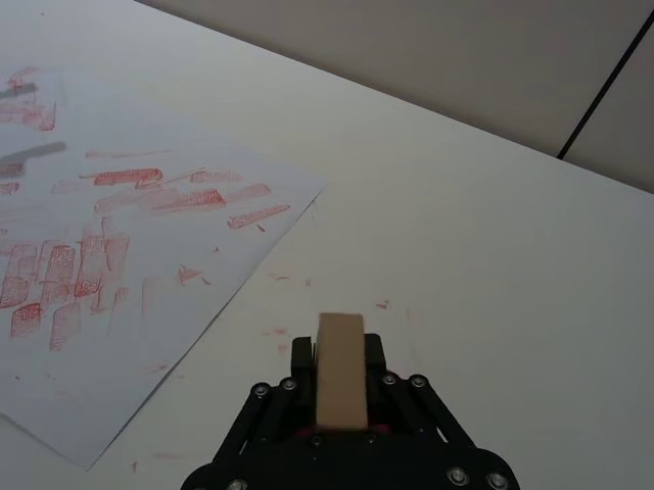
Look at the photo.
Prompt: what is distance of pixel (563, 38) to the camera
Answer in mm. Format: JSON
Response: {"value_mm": 313}

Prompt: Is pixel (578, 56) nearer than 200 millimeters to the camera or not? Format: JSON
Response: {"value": false}

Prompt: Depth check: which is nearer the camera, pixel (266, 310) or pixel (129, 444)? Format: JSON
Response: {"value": "pixel (129, 444)"}

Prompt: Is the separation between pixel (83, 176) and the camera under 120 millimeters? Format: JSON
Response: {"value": false}

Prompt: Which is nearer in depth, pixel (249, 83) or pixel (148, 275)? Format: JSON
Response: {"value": "pixel (148, 275)"}

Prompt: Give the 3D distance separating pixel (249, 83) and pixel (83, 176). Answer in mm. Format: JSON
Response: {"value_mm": 170}

